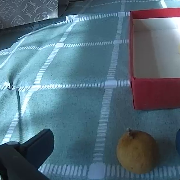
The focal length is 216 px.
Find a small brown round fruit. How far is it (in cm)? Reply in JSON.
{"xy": [136, 151], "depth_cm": 13.6}
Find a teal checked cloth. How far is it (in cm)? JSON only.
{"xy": [35, 75], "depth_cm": 26.1}
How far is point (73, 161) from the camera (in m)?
0.155
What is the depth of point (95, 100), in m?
0.210
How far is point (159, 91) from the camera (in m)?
0.172
